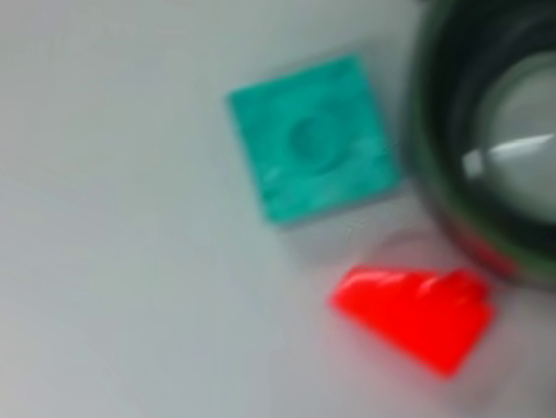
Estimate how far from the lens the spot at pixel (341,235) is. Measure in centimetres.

Roughly 23.6 cm.

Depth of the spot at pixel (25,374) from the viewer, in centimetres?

Roughly 23.8 cm.

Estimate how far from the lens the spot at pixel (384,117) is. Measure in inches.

Roughly 9.4 in.

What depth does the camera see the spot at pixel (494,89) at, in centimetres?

Roughly 23.5 cm.

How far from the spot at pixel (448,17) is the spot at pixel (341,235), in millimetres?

Roughly 57 mm.

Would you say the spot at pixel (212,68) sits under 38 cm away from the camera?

Yes.

